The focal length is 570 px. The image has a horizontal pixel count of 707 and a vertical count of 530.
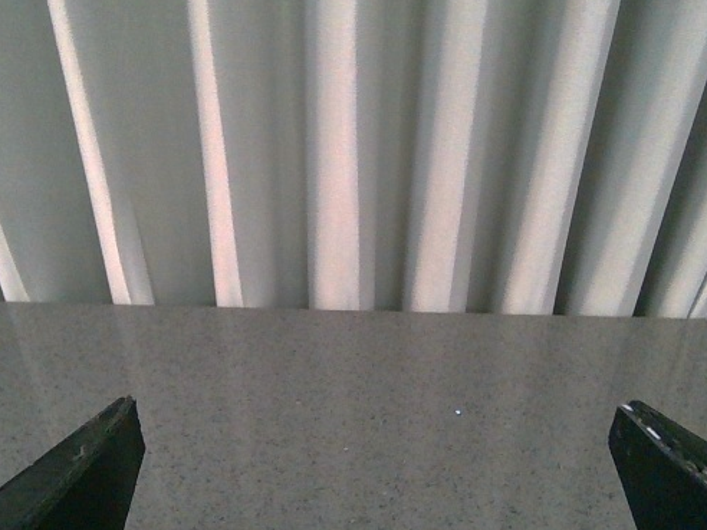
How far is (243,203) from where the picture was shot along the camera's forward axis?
0.607 m

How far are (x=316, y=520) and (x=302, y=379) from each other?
0.166 meters

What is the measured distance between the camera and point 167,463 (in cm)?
44.7

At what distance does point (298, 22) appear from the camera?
0.552 meters

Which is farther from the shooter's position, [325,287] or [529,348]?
[325,287]

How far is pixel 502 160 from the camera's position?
62.0 cm

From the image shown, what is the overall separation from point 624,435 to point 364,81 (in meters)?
0.495

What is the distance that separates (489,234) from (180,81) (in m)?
0.369

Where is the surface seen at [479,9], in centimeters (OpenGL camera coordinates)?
(10.9, 22.3, -51.4)

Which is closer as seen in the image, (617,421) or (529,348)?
(617,421)

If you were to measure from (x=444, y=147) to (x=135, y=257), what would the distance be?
0.361 m

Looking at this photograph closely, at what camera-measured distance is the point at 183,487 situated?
1.392 ft

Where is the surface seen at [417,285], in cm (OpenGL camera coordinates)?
(7.3, -2.4, -66.5)

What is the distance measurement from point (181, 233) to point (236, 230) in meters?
0.080

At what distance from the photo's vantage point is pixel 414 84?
1.920ft

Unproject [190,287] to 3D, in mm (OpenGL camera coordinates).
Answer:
(-201, -29, -695)

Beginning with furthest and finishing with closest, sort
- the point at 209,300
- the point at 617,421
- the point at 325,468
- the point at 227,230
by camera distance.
the point at 209,300 > the point at 227,230 > the point at 325,468 > the point at 617,421

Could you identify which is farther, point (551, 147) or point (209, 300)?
point (209, 300)

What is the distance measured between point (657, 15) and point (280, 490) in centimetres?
52.2

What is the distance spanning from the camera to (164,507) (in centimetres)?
40.6

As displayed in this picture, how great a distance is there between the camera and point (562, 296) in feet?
2.262

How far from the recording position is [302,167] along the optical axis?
0.624 m

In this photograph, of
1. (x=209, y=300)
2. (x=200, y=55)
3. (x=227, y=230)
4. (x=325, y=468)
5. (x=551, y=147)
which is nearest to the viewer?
(x=325, y=468)
